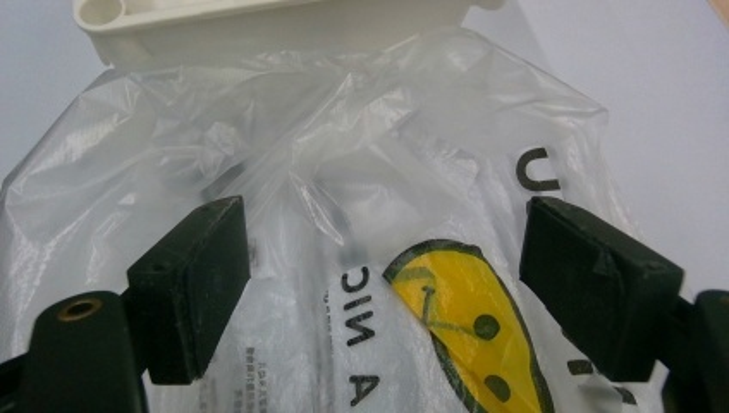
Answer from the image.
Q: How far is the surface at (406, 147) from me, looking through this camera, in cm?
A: around 20.0 cm
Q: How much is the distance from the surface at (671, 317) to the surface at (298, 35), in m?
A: around 0.160 m
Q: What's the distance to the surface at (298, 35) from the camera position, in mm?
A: around 164 mm
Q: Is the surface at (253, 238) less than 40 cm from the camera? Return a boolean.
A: true
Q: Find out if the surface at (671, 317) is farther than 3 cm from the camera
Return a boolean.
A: true
